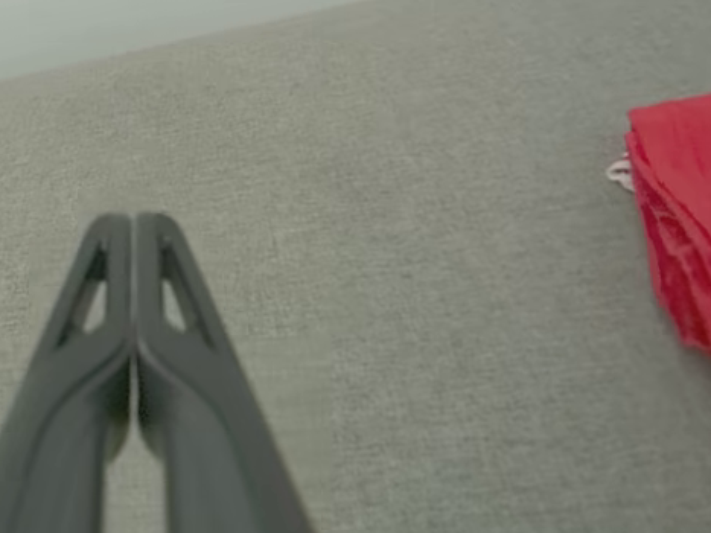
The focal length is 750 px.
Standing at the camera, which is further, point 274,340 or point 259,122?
point 259,122

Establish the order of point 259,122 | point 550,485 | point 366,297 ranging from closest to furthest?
point 550,485, point 366,297, point 259,122

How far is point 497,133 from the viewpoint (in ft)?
1.172

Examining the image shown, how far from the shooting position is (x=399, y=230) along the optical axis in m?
0.313

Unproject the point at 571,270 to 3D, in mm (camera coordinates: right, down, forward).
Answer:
(73, 0, 296)

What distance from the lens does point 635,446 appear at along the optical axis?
25.1cm

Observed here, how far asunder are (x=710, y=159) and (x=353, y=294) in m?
0.127

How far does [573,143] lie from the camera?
1.146 feet

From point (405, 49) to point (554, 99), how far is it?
90 millimetres

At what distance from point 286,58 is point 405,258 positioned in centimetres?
18.6

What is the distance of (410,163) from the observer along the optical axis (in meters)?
0.343

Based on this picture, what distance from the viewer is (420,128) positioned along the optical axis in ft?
1.194

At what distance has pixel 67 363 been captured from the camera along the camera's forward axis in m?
0.076

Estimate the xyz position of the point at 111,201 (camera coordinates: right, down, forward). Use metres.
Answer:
(-0.111, -0.030, 0.336)

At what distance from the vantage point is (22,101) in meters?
0.433

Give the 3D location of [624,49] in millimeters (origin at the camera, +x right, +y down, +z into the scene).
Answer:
(127, -107, 404)

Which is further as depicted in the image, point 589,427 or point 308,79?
point 308,79

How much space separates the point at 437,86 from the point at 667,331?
16.7cm

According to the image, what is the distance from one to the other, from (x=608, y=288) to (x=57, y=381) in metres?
0.244

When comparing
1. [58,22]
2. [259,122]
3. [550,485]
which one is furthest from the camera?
[58,22]

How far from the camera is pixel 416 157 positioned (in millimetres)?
346

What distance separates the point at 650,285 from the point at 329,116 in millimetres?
158

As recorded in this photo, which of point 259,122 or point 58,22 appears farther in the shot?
point 58,22
